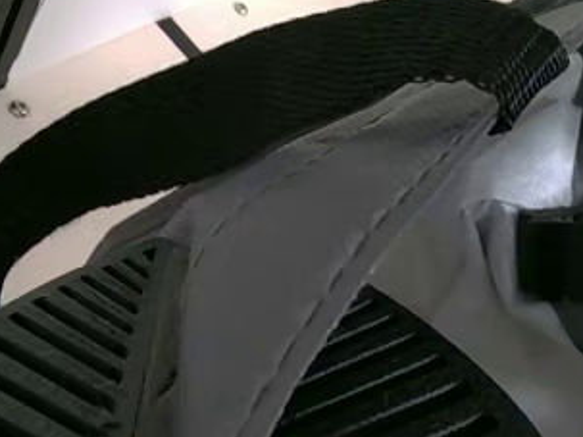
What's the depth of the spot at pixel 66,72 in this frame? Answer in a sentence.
From the look of it, the spot at pixel 66,72 is 54.7 centimetres from the camera.

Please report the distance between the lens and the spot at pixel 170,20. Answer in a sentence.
The distance between the lens and the spot at pixel 170,20 is 62.8 centimetres.

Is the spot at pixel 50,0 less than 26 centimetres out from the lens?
No.

